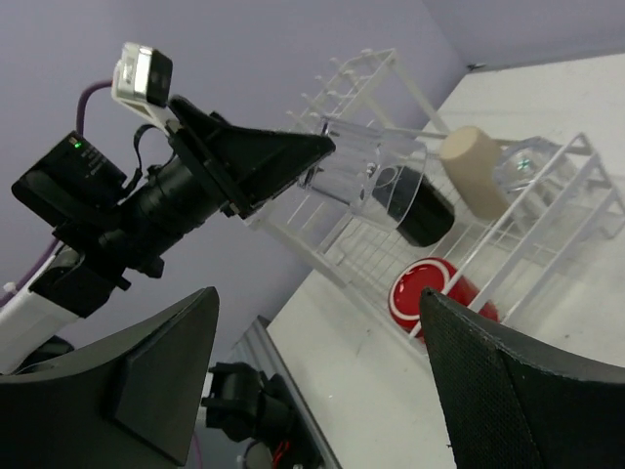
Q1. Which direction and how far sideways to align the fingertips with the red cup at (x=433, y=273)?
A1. Right by 0.116m

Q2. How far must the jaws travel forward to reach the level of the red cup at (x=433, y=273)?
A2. 0.144m

